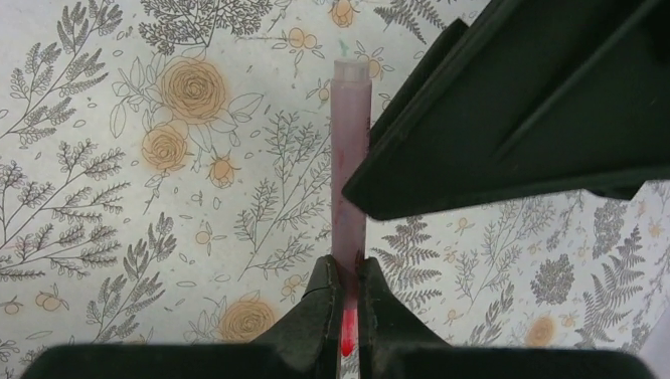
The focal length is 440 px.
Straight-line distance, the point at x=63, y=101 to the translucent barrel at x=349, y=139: 0.218 metres.
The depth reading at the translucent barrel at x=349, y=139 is 0.120 metres.
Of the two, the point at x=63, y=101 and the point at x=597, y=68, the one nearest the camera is the point at x=597, y=68.
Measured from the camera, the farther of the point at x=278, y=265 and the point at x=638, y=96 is the point at x=278, y=265.
